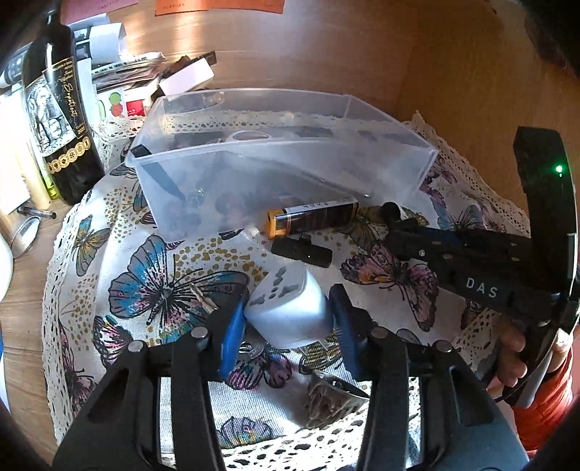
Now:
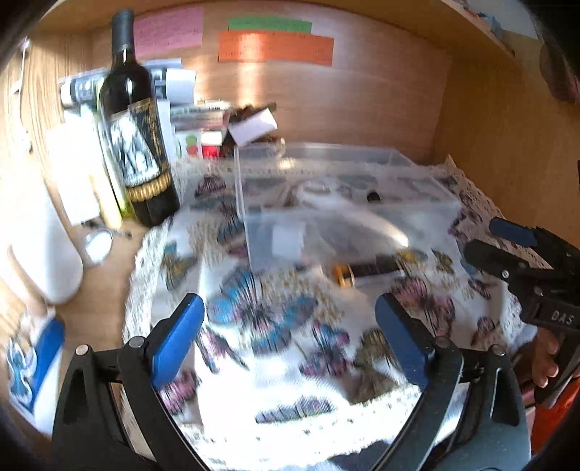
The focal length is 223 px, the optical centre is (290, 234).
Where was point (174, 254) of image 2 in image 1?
[88, 229]
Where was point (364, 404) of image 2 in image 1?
[320, 426]
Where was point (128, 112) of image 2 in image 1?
[43, 77]
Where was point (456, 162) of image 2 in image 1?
[425, 117]
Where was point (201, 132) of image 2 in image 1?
[125, 88]
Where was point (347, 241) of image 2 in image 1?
[287, 193]
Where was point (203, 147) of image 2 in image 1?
[128, 104]
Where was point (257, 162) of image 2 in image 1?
[189, 115]
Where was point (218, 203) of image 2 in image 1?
hidden
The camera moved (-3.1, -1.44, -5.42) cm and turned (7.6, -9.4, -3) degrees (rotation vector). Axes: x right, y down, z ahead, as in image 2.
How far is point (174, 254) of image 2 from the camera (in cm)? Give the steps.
Match in image 1: (88, 229)
Lens distortion: too large to triangulate
Estimated depth ≈ 22.1 cm
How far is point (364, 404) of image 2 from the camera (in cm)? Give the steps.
Match in image 1: (320, 426)
Lens distortion: too large to triangulate
Estimated depth ≈ 12.2 cm
